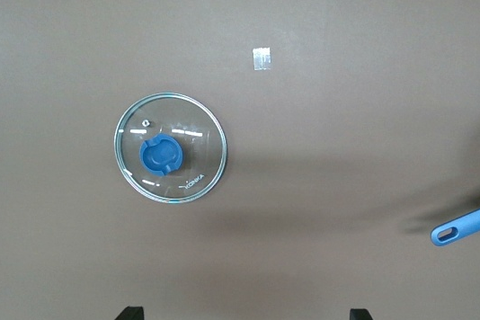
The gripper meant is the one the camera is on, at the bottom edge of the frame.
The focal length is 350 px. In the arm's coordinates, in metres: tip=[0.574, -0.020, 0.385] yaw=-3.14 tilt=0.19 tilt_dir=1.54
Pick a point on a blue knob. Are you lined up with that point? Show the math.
Blue knob: pixel (161, 152)
Where the gripper would land: (265, 153)
Offset right in the image ≈ -0.146 m
Offset up in the image ≈ 0.014 m
Image right, in the arm's axes = (cos(yaw), sin(yaw)) = (cos(-3.14), sin(-3.14)) = (-1.000, -0.002)
Image up, in the arm's axes = (-sin(yaw), cos(yaw)) = (0.002, -1.000)
Move = offset right * image right + offset up * image up = -0.146 * (-1.000, -0.002) + 0.014 * (0.002, -1.000) = (0.146, -0.014) m
New position = tip + move = (0.574, -0.020) + (0.146, -0.014) = (0.720, -0.034) m
Distance to move = sqrt(0.146^2 + (-0.014)^2) = 0.147 m
Lined up (within 0.02 m)? 0.147 >= 0.02, so no
